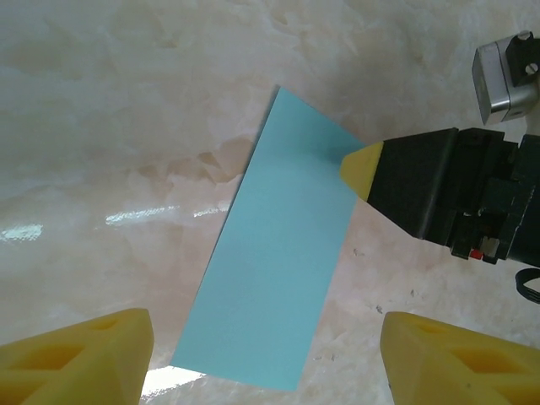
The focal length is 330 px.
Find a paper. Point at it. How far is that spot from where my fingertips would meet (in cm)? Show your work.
Where the fingertips would meet: at (267, 326), depth ~ 9.4 cm
Paper: at (250, 328), depth ~ 21.9 cm
Forward = object depth - fingertip depth = 21.9 - 9.4 = 12.5 cm
Right of the fingertips ~ -1.0 cm
Down from the fingertips ~ 4.7 cm
Total distance = sqrt(forward**2 + right**2 + down**2) = sqrt(12.5**2 + (-1.0)**2 + 4.7**2) = 13.4 cm
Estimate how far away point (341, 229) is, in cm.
25.8
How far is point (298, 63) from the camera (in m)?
0.239
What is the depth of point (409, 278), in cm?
29.8
